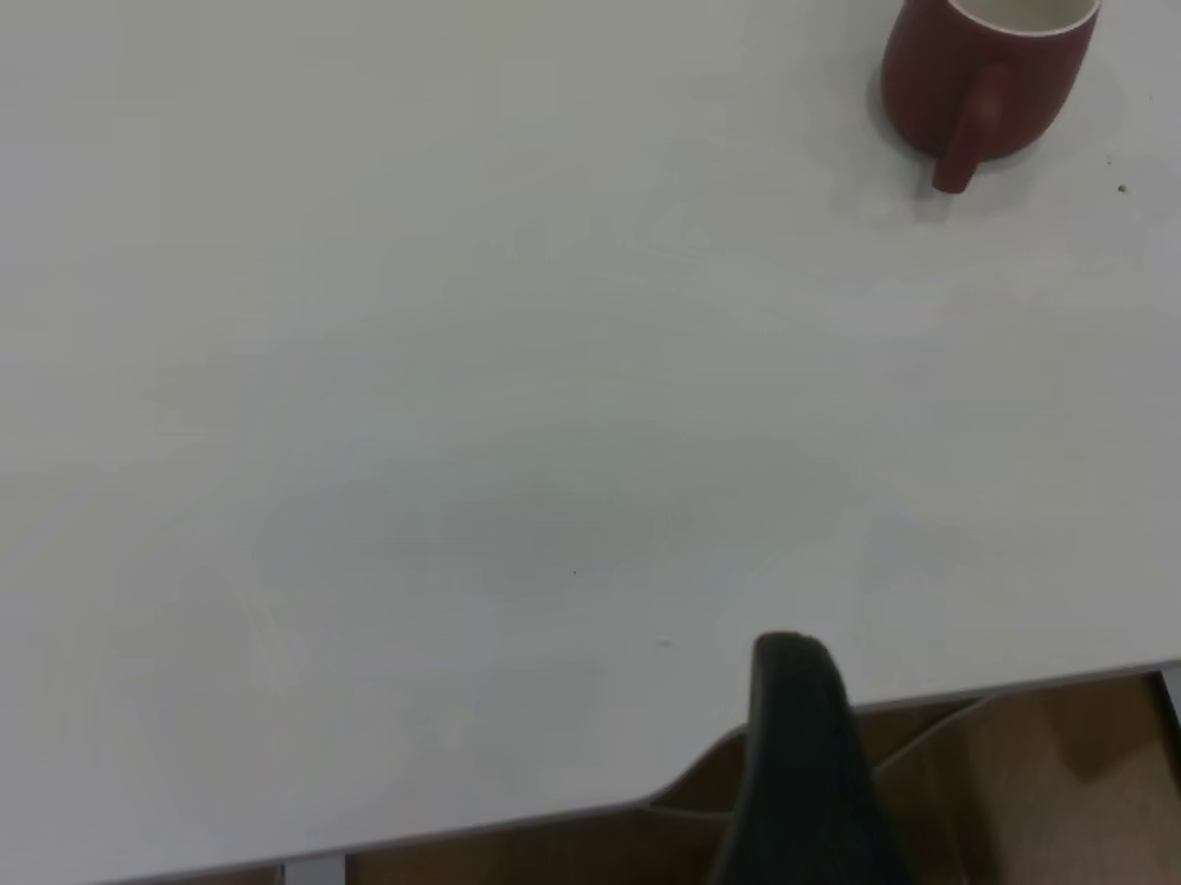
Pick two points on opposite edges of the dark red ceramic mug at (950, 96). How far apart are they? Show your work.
Real span ≈ 8.7 cm
Edge pixels: (882, 96), (1065, 96)
Span in the image = 1065 − 882 = 183 px
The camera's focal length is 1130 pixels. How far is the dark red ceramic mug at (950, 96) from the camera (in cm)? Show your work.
Distance = focal length × real span ÷ span in the image = 1130 × 8.7 ÷ 183 = 53.7 cm
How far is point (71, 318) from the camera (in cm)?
52.8
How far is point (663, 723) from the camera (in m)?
0.45
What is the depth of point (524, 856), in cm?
123.2
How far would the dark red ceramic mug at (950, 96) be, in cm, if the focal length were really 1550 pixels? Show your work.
Distance = focal length × real span ÷ span in the image = 1550 × 8.7 ÷ 183 = 73.7 cm
